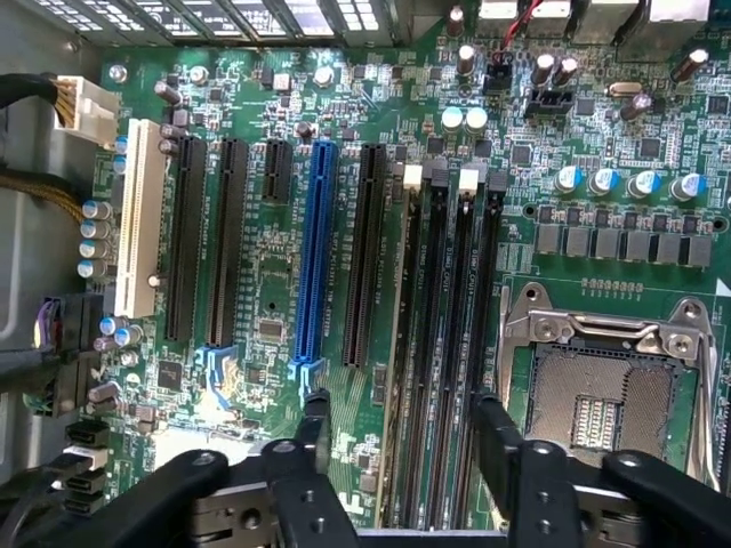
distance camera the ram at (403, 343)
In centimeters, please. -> 18
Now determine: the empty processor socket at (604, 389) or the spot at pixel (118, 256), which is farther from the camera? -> spot at pixel (118, 256)
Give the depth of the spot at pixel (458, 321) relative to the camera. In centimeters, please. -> 18
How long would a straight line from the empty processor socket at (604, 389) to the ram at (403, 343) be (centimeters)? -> 8
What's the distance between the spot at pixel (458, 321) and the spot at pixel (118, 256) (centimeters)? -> 16
